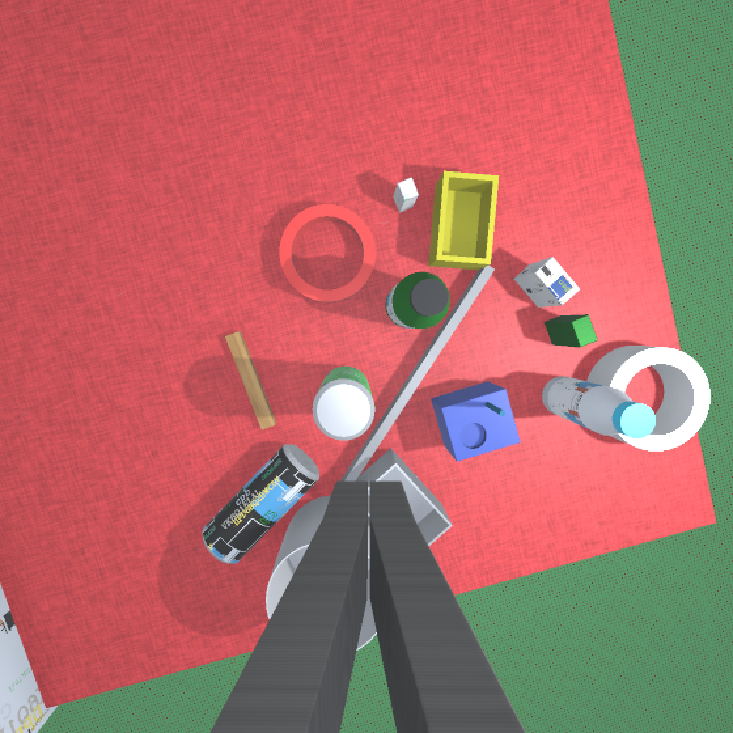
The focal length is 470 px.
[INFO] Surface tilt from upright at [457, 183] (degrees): 1
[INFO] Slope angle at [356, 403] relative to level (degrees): 0
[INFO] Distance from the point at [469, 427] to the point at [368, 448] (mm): 111
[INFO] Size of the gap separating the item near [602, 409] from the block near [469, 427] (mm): 55
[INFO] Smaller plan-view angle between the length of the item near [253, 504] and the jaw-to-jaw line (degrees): 46
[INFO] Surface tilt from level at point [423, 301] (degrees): 0
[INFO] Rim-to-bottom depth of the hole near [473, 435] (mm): 7
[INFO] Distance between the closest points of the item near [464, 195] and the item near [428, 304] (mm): 23
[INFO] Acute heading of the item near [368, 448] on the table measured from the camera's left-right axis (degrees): 57
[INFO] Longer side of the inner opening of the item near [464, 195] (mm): 76
